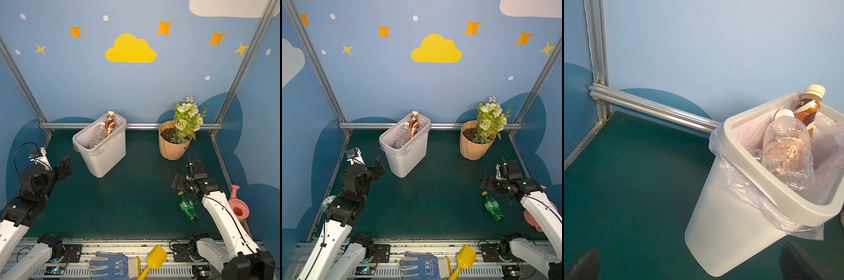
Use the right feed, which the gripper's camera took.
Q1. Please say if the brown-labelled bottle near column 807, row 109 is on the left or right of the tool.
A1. My answer: right.

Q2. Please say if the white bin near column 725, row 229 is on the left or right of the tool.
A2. My answer: right.

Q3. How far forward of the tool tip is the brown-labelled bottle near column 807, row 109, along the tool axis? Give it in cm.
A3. About 23.5 centimeters.

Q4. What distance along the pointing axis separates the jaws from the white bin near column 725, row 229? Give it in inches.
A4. 4.6 inches along the approach axis.

